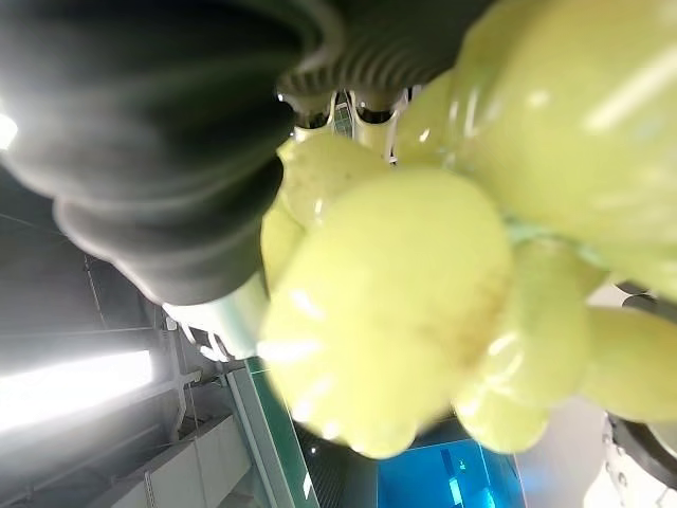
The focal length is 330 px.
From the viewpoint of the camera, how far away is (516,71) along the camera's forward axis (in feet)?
0.169

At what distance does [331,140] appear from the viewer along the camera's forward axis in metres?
0.088

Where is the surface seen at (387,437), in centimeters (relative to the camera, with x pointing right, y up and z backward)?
(1.3, -3.2, -6.5)

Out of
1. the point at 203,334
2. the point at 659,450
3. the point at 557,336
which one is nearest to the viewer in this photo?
the point at 557,336

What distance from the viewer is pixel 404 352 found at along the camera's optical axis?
0.062 metres

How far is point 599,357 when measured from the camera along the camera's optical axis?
0.201 feet

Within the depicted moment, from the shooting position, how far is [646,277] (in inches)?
2.13

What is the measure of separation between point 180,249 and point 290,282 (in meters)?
0.024

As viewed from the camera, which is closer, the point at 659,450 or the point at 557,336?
the point at 557,336

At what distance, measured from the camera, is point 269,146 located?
2.30 inches

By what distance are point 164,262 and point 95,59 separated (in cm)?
3.2

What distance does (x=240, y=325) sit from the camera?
0.082 metres

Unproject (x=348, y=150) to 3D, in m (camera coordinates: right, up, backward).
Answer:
(0.007, 0.030, -0.085)

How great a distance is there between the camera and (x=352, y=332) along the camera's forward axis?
0.211 ft

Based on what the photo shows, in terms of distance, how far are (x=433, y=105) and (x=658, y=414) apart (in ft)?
0.235

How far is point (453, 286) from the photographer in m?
0.061

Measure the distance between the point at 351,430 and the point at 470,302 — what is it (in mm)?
33

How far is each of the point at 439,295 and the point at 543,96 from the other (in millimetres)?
34

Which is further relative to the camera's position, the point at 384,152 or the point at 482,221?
the point at 384,152

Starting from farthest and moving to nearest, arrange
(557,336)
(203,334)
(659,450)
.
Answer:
1. (659,450)
2. (203,334)
3. (557,336)

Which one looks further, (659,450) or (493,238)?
(659,450)

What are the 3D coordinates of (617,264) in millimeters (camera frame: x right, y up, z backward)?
(48, 1, -55)
